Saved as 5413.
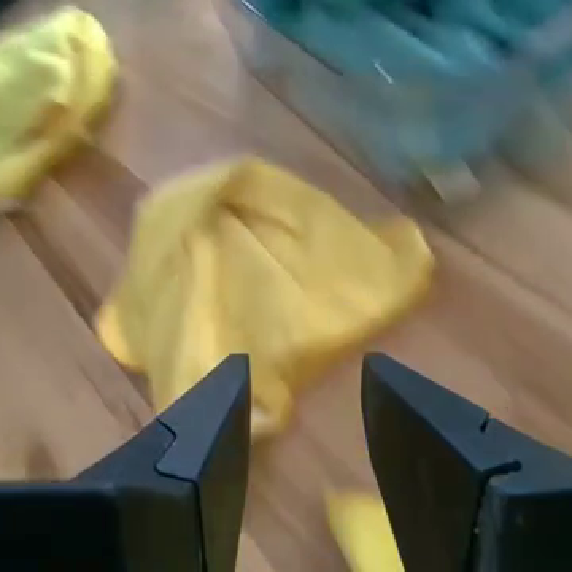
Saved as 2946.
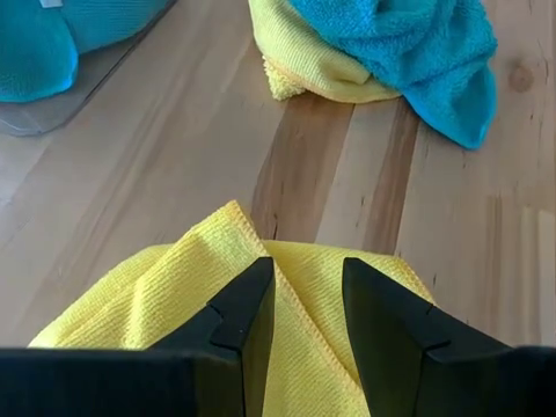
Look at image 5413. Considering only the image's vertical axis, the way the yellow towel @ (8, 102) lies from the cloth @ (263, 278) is up.
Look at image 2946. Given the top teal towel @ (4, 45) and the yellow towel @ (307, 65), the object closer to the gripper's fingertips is the yellow towel.
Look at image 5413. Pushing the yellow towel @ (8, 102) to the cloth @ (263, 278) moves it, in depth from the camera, closer
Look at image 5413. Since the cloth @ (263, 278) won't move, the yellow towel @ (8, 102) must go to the right in the image to meet it.
